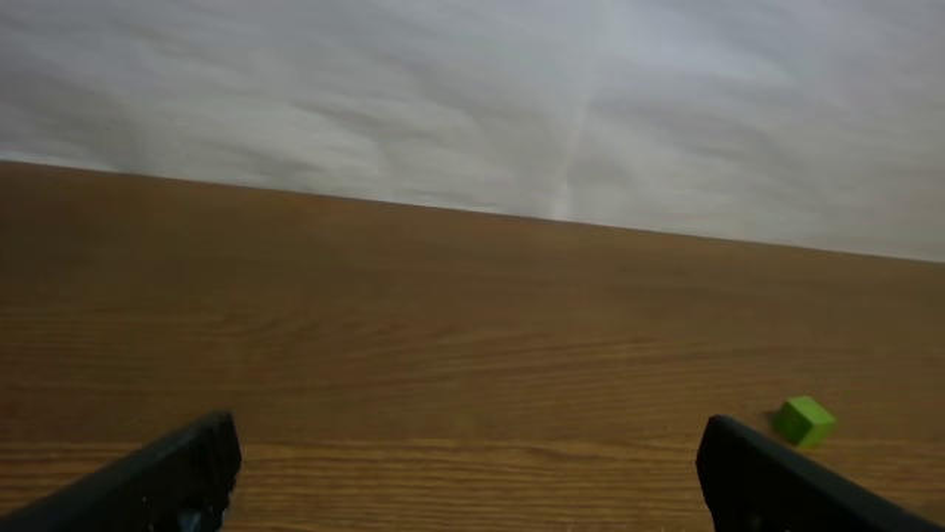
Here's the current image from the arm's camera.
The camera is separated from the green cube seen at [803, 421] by 36.5 cm.
